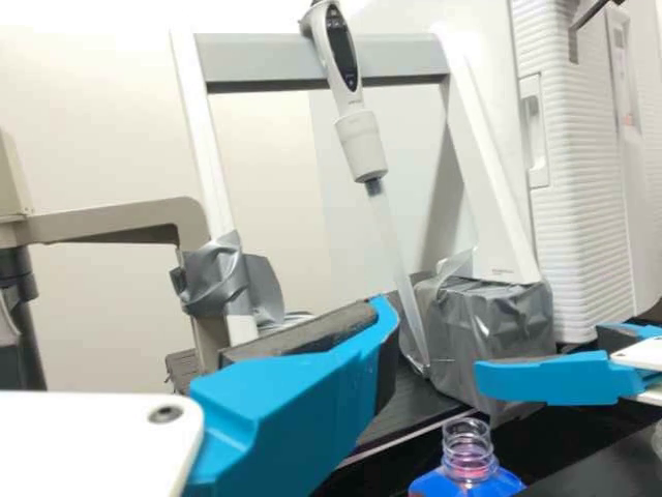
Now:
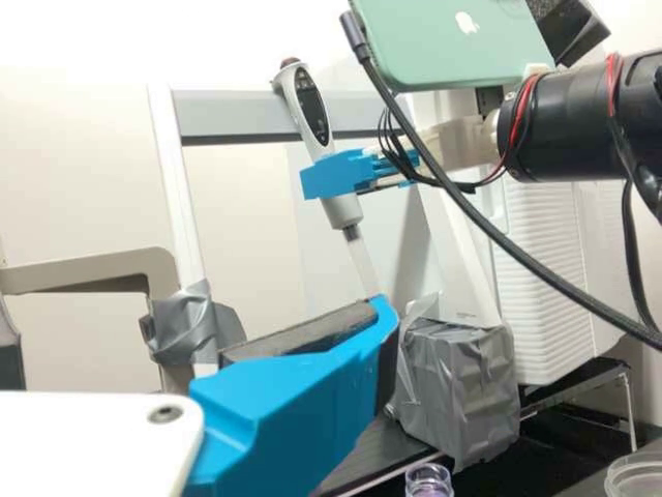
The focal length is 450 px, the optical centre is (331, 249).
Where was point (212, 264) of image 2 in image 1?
[236, 225]
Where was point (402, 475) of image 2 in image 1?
[437, 430]
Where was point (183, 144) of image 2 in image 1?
[209, 90]
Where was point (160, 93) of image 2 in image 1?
[184, 35]
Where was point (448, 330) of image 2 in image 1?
[483, 287]
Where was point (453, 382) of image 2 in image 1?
[489, 339]
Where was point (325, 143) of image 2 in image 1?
[353, 89]
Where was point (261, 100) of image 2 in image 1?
[287, 43]
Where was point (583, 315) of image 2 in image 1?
[625, 272]
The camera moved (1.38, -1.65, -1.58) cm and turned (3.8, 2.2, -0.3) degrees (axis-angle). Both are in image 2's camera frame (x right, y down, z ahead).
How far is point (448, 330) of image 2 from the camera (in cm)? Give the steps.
In image 1: (483, 287)
Lens distortion: small
With the camera's turn undone = (483, 287) rotated by (-3.8, -2.2, 0.3) degrees = (465, 317)
Disparity in x = 465 - 448 = 17 px
Pixels from centre = 465 - 331 = 134 px
Depth = (focal length * move right - pixels from centre * move ahead) / disparity = (450 * 1.38 - 134 * (-1.58)) / 17 = (621 - (-211.72)) / 17 = 832.72 / 17 = 49.0 cm
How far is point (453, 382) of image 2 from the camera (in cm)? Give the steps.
In image 1: (489, 339)
Lens distortion: small
With the camera's turn undone = (489, 339) rotated by (-3.8, -2.2, 0.3) degrees = (472, 370)
Disparity in x = 472 - 453 = 19 px
Pixels from centre = 472 - 331 = 141 px
Depth = (focal length * move right - pixels from centre * move ahead) / disparity = (450 * 1.38 - 141 * (-1.58)) / 19 = (621 - (-222.78)) / 19 = 843.78 / 19 = 44.4 cm
